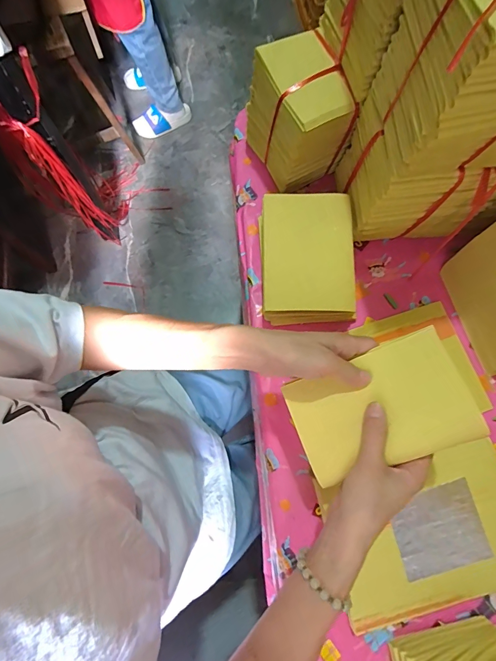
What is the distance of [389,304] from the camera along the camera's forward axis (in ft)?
1.62

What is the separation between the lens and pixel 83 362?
355mm

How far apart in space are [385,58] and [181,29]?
5.338 ft

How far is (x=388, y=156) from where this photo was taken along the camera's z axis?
1.212ft

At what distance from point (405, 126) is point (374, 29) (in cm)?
11.1

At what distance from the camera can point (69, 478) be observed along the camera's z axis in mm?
253

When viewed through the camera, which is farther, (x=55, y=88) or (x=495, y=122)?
(x=55, y=88)

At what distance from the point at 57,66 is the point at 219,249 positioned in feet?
2.99

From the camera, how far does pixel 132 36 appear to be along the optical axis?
109.7cm

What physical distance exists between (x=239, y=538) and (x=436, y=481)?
1.065 feet

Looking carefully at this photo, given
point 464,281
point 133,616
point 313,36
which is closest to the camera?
point 133,616

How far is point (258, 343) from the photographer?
32.1 centimetres

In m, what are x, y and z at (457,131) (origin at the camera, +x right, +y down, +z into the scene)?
(0.181, -0.172, 0.299)

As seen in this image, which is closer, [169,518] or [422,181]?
[422,181]

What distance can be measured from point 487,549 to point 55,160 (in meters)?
1.14

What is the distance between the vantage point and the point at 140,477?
1.477ft

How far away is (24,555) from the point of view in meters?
0.20

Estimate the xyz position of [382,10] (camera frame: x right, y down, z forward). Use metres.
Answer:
(0.128, -0.306, 0.331)

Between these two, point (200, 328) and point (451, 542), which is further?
point (451, 542)

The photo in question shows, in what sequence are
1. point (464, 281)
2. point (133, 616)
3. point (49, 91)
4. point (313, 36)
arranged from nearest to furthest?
1. point (133, 616)
2. point (313, 36)
3. point (464, 281)
4. point (49, 91)

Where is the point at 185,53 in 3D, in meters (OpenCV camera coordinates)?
(-0.268, -1.180, 1.476)

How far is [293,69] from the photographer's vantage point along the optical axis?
1.440 feet

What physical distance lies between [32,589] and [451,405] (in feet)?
1.11
